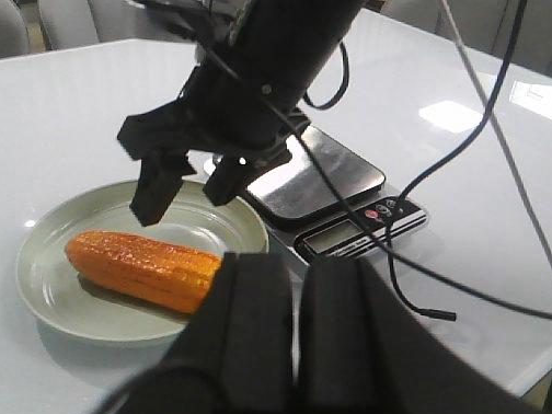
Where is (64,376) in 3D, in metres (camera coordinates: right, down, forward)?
(-0.145, 0.115, 0.387)

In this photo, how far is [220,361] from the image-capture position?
80 mm

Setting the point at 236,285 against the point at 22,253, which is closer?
the point at 236,285

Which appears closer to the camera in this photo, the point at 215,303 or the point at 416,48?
the point at 215,303

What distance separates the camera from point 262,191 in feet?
1.67

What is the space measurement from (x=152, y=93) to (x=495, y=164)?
0.47 metres

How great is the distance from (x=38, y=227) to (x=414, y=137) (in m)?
0.45

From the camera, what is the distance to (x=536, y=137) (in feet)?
2.31

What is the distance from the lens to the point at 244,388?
75mm

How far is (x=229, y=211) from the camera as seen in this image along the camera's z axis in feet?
1.68

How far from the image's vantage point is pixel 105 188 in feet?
1.70

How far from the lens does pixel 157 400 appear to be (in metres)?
0.07

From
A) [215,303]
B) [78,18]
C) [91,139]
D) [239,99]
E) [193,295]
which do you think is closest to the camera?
[215,303]

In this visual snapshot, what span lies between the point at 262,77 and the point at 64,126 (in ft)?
1.42

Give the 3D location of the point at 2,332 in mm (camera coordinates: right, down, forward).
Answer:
(-201, 91, 414)

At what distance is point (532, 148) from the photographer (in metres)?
0.68

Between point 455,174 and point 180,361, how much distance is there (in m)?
0.59

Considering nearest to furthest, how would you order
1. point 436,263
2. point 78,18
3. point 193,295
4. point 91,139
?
point 193,295 < point 436,263 < point 91,139 < point 78,18

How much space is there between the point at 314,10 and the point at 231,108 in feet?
0.26

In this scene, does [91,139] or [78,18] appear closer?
[91,139]

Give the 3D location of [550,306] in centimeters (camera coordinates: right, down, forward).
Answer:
(23.4, 8.4, 46.0)

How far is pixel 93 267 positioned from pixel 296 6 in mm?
254

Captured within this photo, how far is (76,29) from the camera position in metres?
1.09
